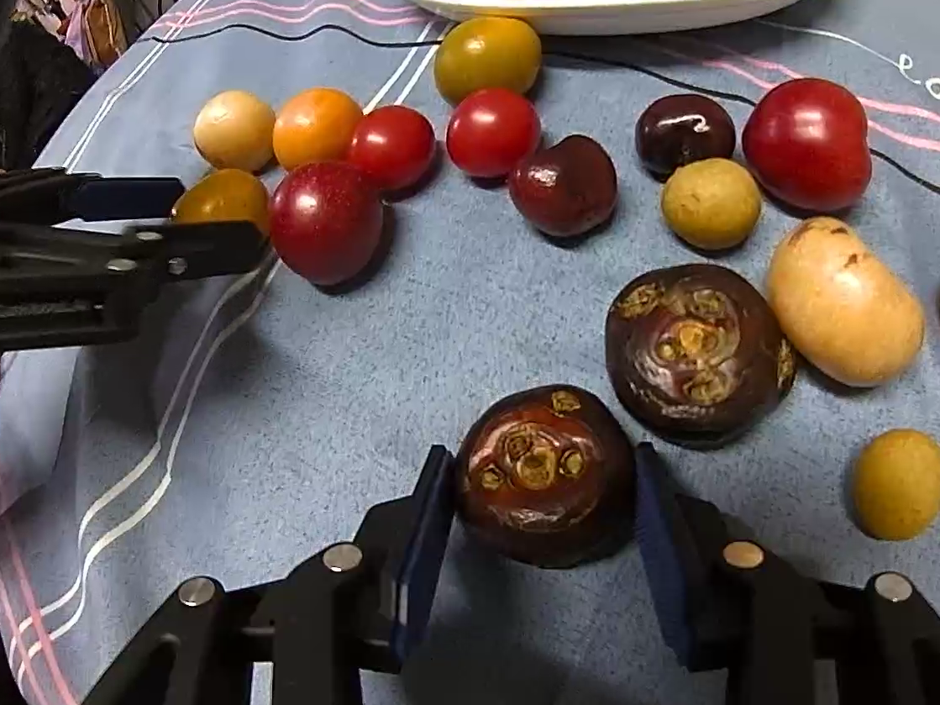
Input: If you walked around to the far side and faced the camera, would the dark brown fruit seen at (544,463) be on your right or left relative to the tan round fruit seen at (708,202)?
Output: right
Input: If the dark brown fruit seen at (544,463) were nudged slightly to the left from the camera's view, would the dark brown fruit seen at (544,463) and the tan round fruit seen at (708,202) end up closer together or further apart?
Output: further apart
